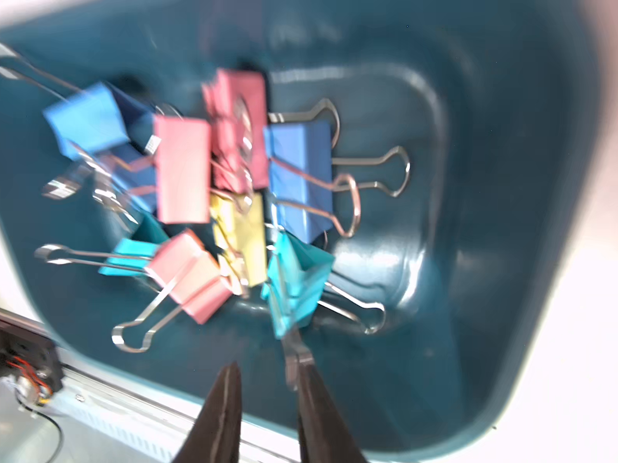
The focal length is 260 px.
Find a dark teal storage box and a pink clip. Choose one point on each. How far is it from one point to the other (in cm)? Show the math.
Dark teal storage box: pixel (469, 83), depth ≈ 9.6 cm
Pink clip: pixel (236, 92), depth ≈ 12.9 cm
Offset in the image plane ≈ 9.2 cm
Depth offset = 12.9 − 9.6 = 3.3 cm
Total distance = √(offset in the image plane² + depth offset²) = √(9.2² + 3.3²) = 9.8 cm
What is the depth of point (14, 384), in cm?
34.9
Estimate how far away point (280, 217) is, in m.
0.147
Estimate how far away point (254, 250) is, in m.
0.160
